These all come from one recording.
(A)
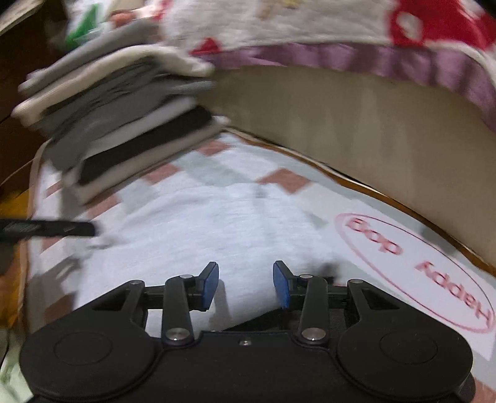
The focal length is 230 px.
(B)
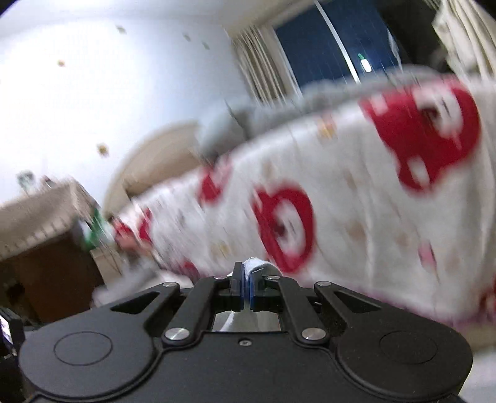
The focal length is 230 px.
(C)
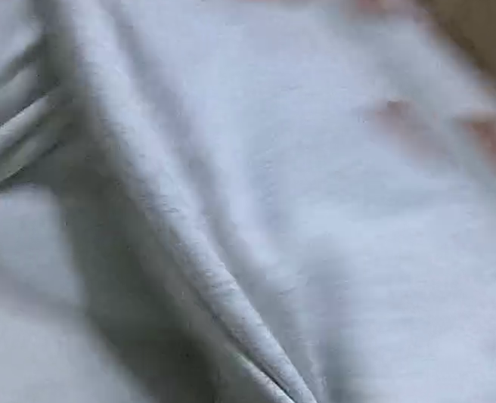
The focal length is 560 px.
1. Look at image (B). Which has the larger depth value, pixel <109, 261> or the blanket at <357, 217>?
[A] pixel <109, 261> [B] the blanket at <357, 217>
A
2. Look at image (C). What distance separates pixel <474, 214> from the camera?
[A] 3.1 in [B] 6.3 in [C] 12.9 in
C
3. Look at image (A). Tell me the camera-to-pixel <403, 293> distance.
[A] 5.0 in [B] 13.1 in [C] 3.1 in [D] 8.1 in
D
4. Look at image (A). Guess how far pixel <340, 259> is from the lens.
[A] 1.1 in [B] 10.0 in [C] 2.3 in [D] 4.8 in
B
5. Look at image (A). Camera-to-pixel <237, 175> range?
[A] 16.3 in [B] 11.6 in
A
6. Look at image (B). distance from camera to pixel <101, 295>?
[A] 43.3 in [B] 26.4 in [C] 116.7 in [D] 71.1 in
B
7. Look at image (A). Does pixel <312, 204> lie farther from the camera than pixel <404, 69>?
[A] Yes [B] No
A
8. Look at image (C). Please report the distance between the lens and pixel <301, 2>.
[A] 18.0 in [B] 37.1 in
A
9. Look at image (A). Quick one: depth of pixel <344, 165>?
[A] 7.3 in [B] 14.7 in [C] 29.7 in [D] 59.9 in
B
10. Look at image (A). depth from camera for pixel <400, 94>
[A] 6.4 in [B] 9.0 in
B
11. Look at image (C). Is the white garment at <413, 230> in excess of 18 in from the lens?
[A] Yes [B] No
B
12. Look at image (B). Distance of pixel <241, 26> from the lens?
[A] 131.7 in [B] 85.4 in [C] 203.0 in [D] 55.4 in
B
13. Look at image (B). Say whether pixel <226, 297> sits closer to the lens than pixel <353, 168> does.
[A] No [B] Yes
B
